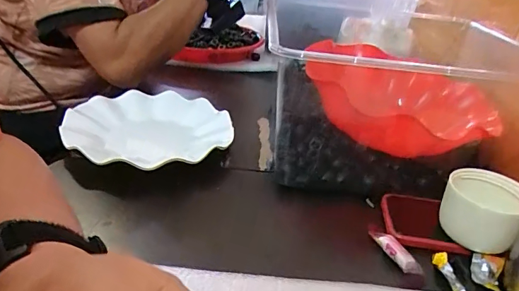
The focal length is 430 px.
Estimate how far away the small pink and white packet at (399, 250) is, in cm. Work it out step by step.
Opposite edges: (376, 231), (418, 275)
True size ≈ 5.0 cm
Size in pixels = sqrt((418 - 376)^2 + (275 - 231)^2) = 61 px
Depth = focal length * true size / size in pixels = 430 * 5.0 / 61 = 35.2 cm
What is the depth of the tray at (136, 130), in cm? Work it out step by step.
Opposite edges: (59, 128), (234, 132)
True size ≈ 20.2 cm
Size in pixels = sqrt((234 - 59)^2 + (132 - 128)^2) = 175 px
Depth = focal length * true size / size in pixels = 430 * 20.2 / 175 = 49.6 cm
